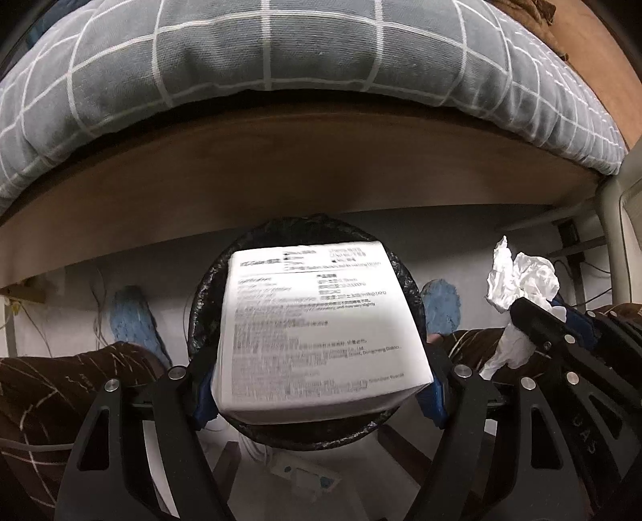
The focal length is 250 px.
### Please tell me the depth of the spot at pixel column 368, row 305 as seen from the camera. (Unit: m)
~0.088 metres

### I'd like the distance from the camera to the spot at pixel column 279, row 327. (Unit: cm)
~8.1 centimetres

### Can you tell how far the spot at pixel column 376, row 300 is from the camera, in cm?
~8.9 centimetres

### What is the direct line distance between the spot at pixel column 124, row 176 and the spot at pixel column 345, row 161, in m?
~0.179 metres

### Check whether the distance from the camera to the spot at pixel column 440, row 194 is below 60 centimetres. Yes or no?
yes

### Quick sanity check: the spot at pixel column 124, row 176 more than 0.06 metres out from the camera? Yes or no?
yes

